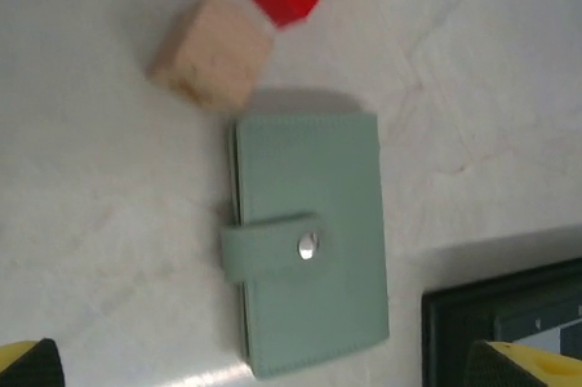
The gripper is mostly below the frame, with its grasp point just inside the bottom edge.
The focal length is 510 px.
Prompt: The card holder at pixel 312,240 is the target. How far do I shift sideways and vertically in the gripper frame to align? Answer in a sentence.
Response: The gripper should go 0.022 m right and 0.045 m down.

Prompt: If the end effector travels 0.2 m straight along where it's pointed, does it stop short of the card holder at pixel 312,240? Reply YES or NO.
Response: NO.

